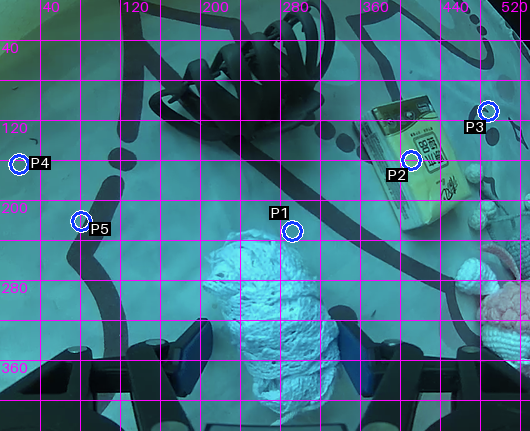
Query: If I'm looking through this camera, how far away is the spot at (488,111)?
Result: 26.6 cm
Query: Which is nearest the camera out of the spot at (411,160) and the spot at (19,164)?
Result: the spot at (19,164)
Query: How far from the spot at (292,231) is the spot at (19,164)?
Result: 15.2 cm
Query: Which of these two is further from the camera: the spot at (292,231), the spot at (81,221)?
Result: the spot at (292,231)
